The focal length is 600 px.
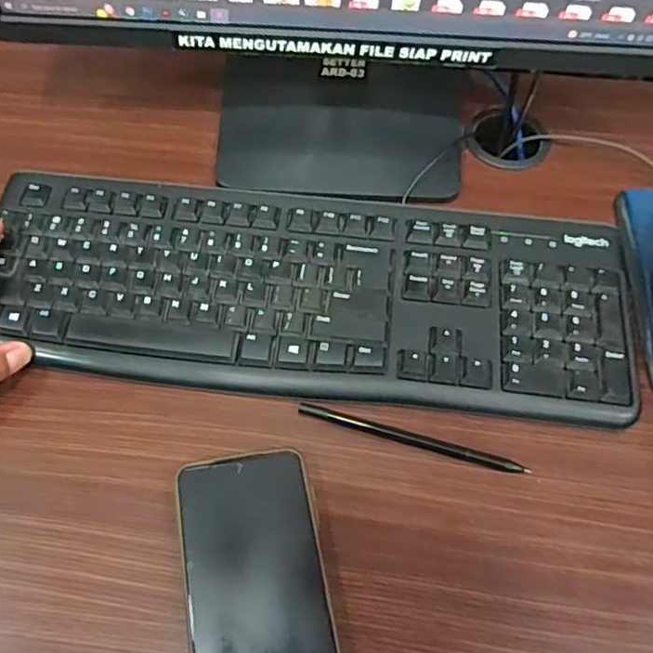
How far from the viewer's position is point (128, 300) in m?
0.39

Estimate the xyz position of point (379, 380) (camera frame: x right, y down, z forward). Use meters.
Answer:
(0.032, 0.034, 0.377)

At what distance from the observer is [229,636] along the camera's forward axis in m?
0.30

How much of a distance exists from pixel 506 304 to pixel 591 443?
100 mm

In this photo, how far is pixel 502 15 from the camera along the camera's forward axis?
1.341ft

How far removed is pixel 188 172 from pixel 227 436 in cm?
22.1

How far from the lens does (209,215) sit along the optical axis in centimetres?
42.4

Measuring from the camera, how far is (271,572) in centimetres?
31.8

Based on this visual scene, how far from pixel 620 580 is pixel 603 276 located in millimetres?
189

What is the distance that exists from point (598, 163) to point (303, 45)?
243 mm

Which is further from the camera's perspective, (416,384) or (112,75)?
(112,75)

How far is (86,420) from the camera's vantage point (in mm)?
364

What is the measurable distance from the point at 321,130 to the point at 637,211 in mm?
242

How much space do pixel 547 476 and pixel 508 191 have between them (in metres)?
0.22

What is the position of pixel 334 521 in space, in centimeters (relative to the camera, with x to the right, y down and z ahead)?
(0.4, 11.4, 34.4)

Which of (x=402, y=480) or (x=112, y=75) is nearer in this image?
(x=402, y=480)

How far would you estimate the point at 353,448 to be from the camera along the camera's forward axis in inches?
14.38

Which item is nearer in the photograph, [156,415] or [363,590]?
[363,590]

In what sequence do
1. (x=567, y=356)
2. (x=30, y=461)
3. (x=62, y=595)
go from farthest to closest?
(x=567, y=356) → (x=30, y=461) → (x=62, y=595)

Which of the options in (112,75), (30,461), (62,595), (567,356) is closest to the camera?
(62,595)

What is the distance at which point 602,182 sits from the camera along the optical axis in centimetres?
48.3

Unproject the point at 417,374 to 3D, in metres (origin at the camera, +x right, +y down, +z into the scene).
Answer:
(0.055, 0.031, 0.377)

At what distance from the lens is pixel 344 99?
1.641 ft
